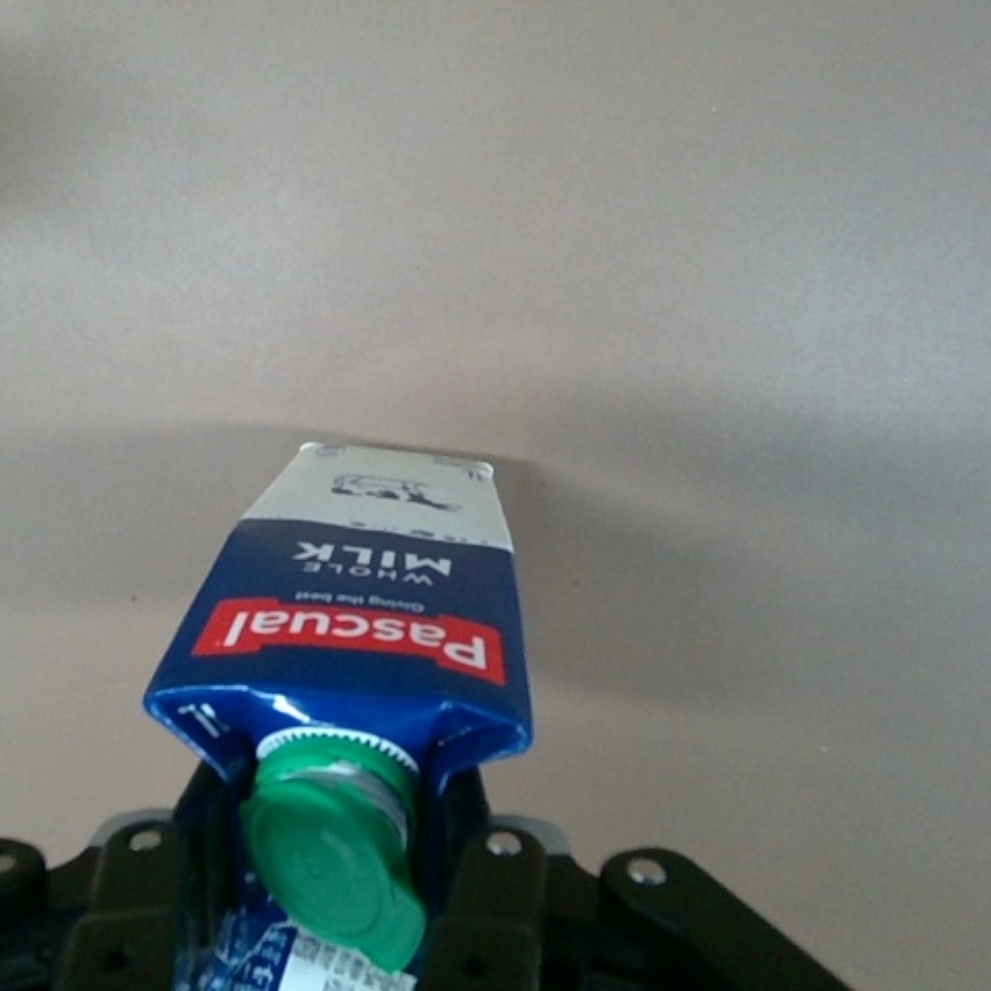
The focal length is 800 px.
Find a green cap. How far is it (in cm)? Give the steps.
Location: (329, 810)
Edge pixels: (320, 735), (339, 942)
Apparent size = √((339 - 320)² + (942 - 735)²) = 208 px
Physical size ≈ 3.3 cm
Distance = focal length · physical size / apparent size = 800 · 3.3 / 208 = 12.7 cm
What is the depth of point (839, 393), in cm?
36.5
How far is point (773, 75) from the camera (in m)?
0.336
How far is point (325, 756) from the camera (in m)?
0.131
